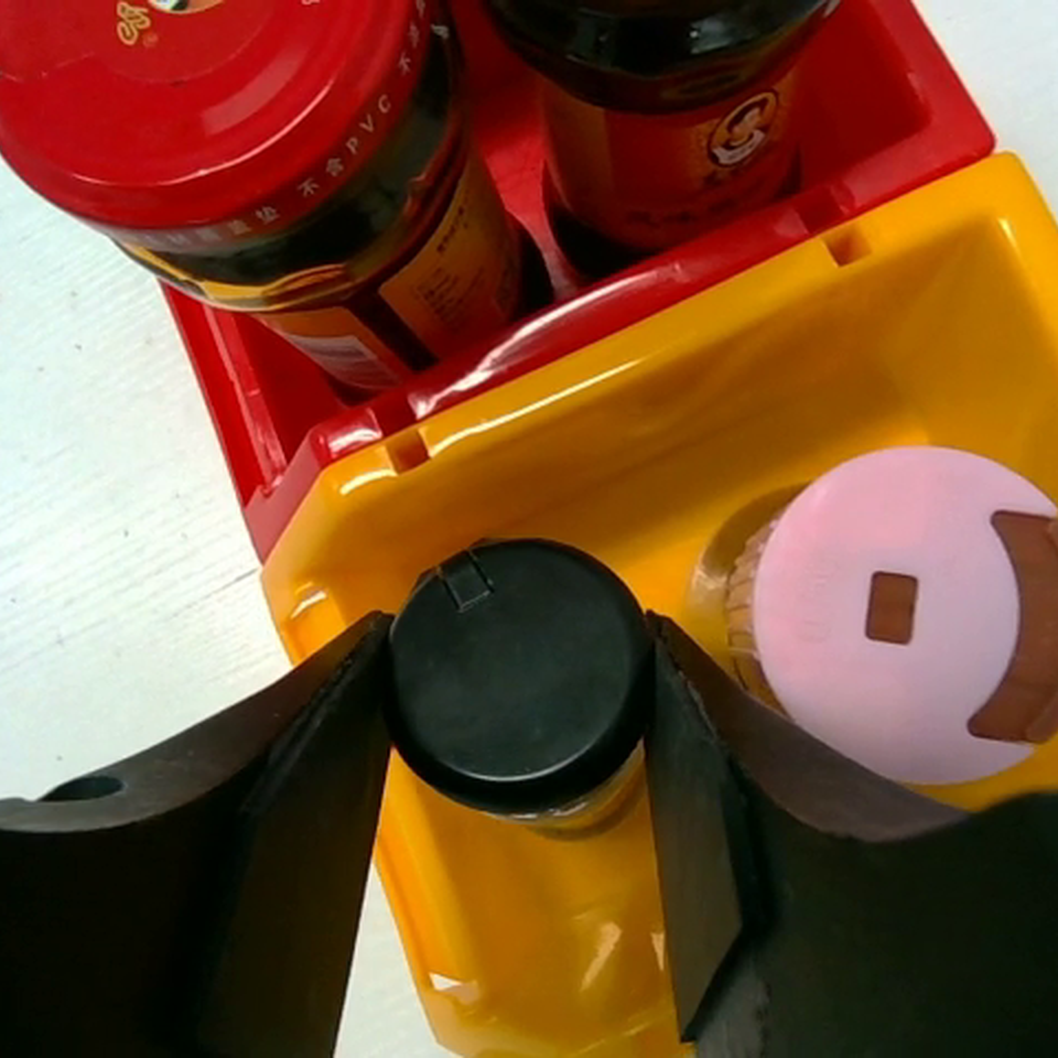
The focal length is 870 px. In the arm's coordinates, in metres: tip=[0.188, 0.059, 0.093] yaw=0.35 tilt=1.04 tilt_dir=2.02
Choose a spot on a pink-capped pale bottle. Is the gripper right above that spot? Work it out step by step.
Pink-capped pale bottle: at (929, 611)
Going straight down, the gripper lands at: (521, 638)
Offset right in the image ≈ 0.060 m
Offset up in the image ≈ 0.002 m
Image right, in the arm's axes = (cos(yaw), sin(yaw)) = (cos(0.35), sin(0.35)) = (0.939, 0.343)
Image up, in the arm's axes = (-sin(yaw), cos(yaw)) = (-0.343, 0.939)
Move = offset right × image right + offset up × image up = 0.060 × (0.939, 0.343) + 0.002 × (-0.343, 0.939) = (0.056, 0.022) m
New position = tip + move = (0.188, 0.059) + (0.056, 0.022) = (0.244, 0.081) m
Distance to move = √(0.056² + 0.022²) = 0.060 m
Lined up (within 0.02 m)? 0.060 ≥ 0.02, so no
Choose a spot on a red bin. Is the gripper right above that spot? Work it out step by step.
Red bin: at (252, 408)
Going straight down, the gripper lands at: (521, 638)
Offset right in the image ≈ -0.076 m
Offset up in the image ≈ 0.057 m
Image right, in the arm's axes = (cos(yaw), sin(yaw)) = (cos(0.35), sin(0.35)) = (0.939, 0.343)
Image up, in the arm's axes = (-sin(yaw), cos(yaw)) = (-0.343, 0.939)
Move = offset right × image right + offset up × image up = -0.076 × (0.939, 0.343) + 0.057 × (-0.343, 0.939) = (-0.091, 0.027) m
New position = tip + move = (0.188, 0.059) + (-0.091, 0.027) = (0.097, 0.086) m
Distance to move = √((-0.091)² + 0.027²) = 0.095 m
Lined up (within 0.02 m)? 0.095 ≥ 0.02, so no
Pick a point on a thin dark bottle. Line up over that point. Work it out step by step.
Thin dark bottle: at (521, 686)
Going straight down, the gripper lands at: (521, 638)
Offset right in the image ≈ 0.005 m
Offset up in the image ≈ -0.008 m
Image right, in the arm's axes = (cos(yaw), sin(yaw)) = (cos(0.35), sin(0.35)) = (0.939, 0.343)
Image up, in the arm's axes = (-sin(yaw), cos(yaw)) = (-0.343, 0.939)
Move = offset right × image right + offset up × image up = 0.005 × (0.939, 0.343) + (-0.008) × (-0.343, 0.939) = (0.007, -0.006) m
New position = tip + move = (0.188, 0.059) + (0.007, -0.006) = (0.195, 0.053) m
Distance to move = √(0.007² + (-0.006)²) = 0.009 m
Lined up to begin with (within 0.02 m)? 0.009 < 0.02, so yes
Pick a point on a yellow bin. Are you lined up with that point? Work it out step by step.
Yellow bin: at (911, 287)
Going straight down, the gripper lands at: (521, 638)
Offset right in the image ≈ 0.073 m
Offset up in the image ≈ 0.070 m
Image right, in the arm's axes = (cos(yaw), sin(yaw)) = (cos(0.35), sin(0.35)) = (0.939, 0.343)
Image up, in the arm's axes = (-sin(yaw), cos(yaw)) = (-0.343, 0.939)
Move = offset right × image right + offset up × image up = 0.073 × (0.939, 0.343) + 0.070 × (-0.343, 0.939) = (0.045, 0.091) m
New position = tip + move = (0.188, 0.059) + (0.045, 0.091) = (0.233, 0.150) m
Distance to move = √(0.045² + 0.091²) = 0.102 m
Lined up (within 0.02 m)? 0.102 ≥ 0.02, so no
